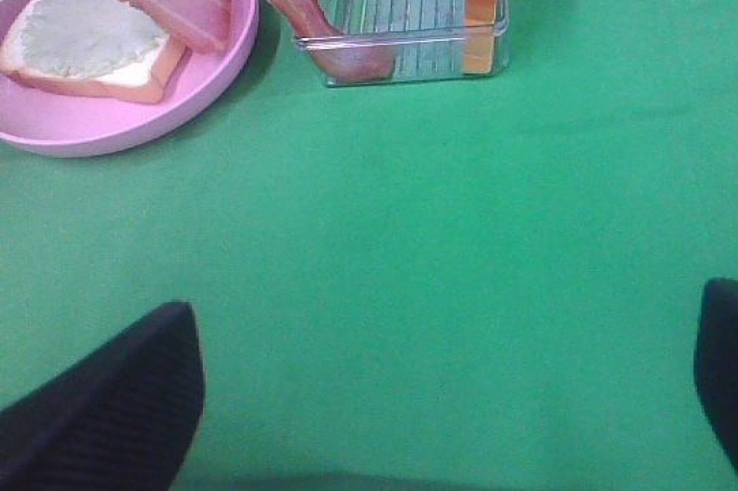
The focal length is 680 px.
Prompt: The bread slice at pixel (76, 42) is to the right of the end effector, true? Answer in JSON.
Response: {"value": false}

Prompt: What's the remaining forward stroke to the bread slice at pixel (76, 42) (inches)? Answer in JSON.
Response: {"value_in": 14}

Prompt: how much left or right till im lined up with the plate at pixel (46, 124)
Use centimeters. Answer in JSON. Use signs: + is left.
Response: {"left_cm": 24}

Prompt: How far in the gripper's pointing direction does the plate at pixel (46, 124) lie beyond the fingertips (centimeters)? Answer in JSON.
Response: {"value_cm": 33}

